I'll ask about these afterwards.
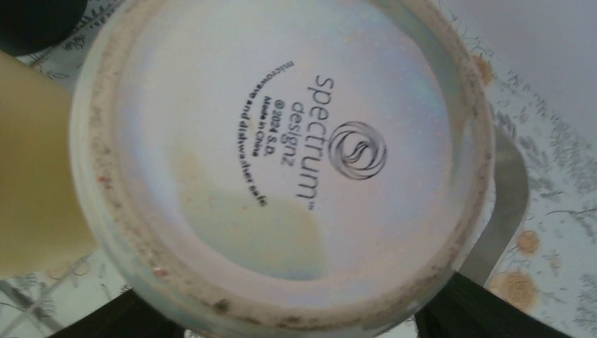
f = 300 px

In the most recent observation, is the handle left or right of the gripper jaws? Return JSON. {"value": "right"}
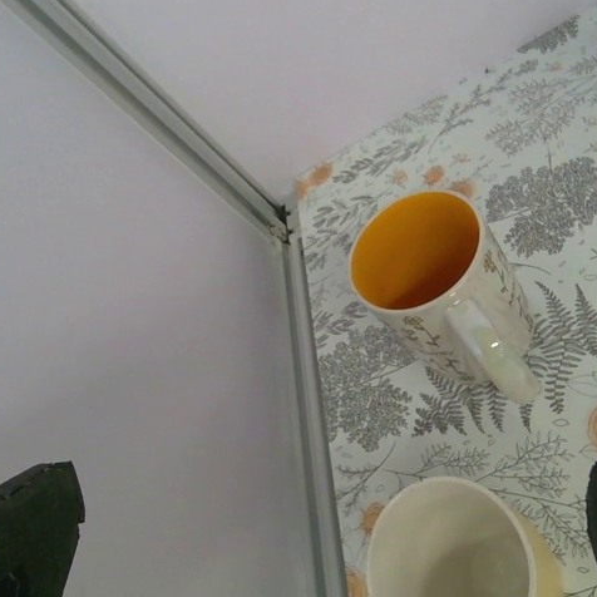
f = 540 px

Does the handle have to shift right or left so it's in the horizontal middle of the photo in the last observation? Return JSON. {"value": "left"}
